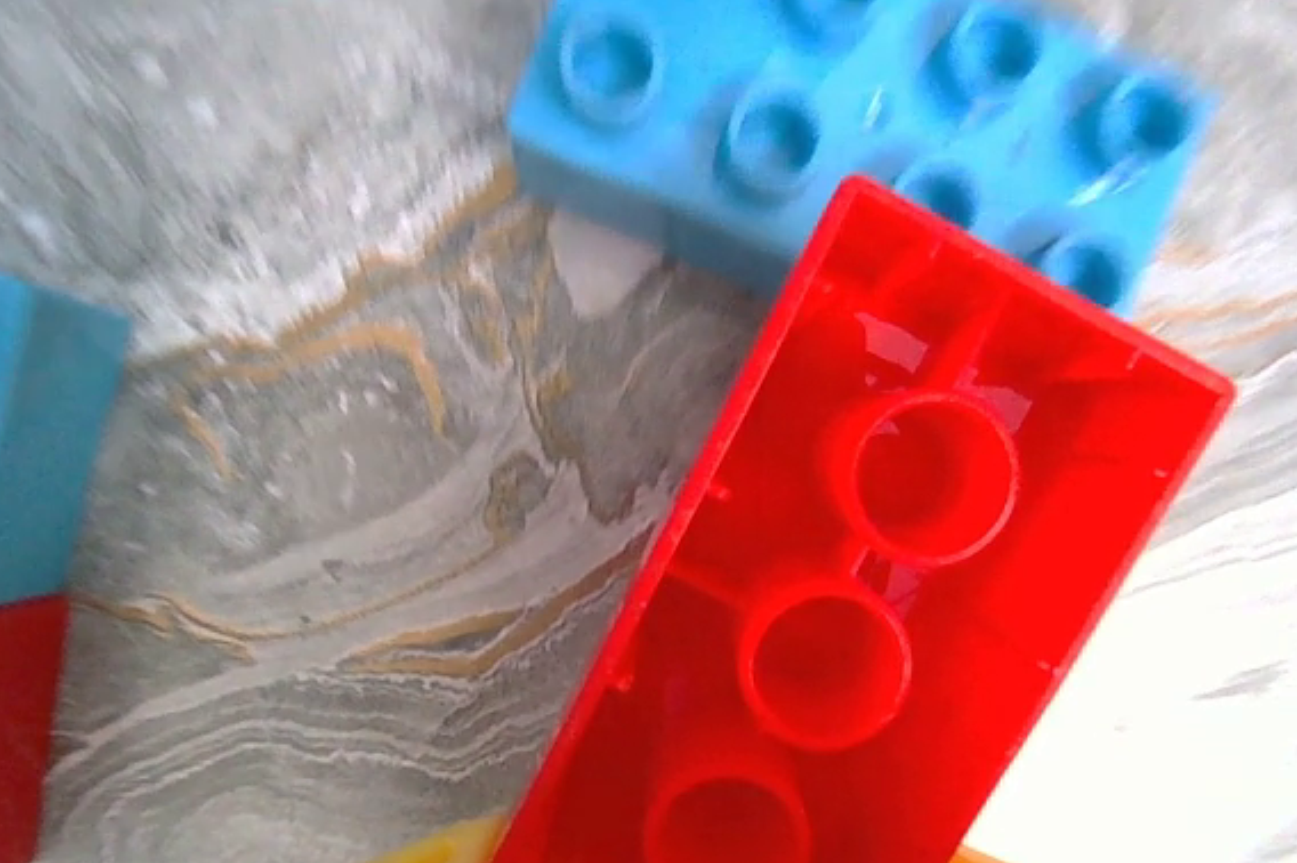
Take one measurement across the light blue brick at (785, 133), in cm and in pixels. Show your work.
Physical size ~ 6.7 cm
Edges: (508, 114), (1193, 163)
Size in the image = sqrt((1193 - 508)**2 + (163 - 114)**2) = 687 px
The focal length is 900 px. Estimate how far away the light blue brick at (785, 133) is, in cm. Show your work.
Depth = focal length * physical size / size in the image = 900 * 6.7 / 687 = 8.8 cm
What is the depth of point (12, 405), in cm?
8.1
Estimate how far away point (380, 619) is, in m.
0.103
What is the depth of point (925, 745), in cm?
7.2
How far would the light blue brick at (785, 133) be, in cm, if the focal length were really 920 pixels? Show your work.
Depth = focal length * physical size / size in the image = 920 * 6.7 / 687 = 9.0 cm
